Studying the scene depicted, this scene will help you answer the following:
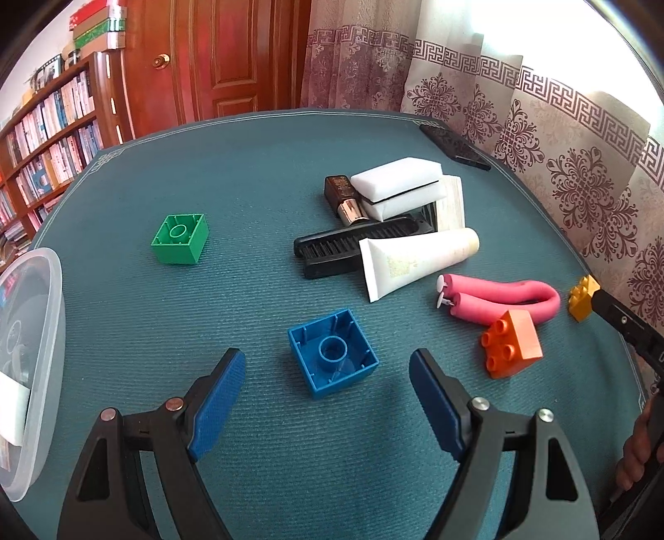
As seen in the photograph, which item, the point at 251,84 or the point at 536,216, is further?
the point at 251,84

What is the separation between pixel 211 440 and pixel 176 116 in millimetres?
1216

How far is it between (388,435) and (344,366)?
42 mm

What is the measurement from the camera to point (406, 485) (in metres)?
0.09

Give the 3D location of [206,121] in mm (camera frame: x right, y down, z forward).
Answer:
(-229, -307, 370)

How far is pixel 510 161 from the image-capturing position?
12.83 inches

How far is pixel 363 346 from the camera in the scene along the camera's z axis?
0.11m

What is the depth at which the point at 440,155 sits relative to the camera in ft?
1.03

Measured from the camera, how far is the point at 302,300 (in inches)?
5.91

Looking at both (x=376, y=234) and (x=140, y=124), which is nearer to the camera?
(x=376, y=234)

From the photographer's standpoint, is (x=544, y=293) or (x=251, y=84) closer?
(x=544, y=293)

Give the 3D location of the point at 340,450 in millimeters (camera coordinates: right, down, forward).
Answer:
(6, 77, 101)

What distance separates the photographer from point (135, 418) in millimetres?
60

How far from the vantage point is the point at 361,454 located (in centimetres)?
10.0

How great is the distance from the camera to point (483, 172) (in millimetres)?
304

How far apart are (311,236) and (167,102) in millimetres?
1140

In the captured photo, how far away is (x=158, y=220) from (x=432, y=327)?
0.23 metres
